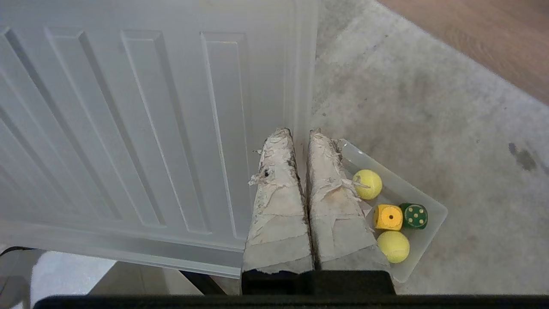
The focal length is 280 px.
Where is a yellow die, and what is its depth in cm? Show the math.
Pixel: (387, 213)
Edges: (387, 229), (389, 205)
Apparent size = sqrt((389 - 387)^2 + (229 - 205)^2) = 24 px
True size: about 5.1 cm
Distance = focal length * true size / apparent size = 280 * 5.1 / 24 = 59.5 cm
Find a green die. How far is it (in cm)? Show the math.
Pixel: (414, 211)
Edges: (403, 216), (427, 216)
Apparent size = 427 - 403 = 24 px
True size: about 4.9 cm
Distance = focal length * true size / apparent size = 280 * 4.9 / 24 = 57.2 cm
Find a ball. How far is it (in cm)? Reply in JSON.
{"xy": [393, 243], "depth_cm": 55.1}
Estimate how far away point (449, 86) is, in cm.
70.4
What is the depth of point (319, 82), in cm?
73.5
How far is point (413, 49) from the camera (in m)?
0.74
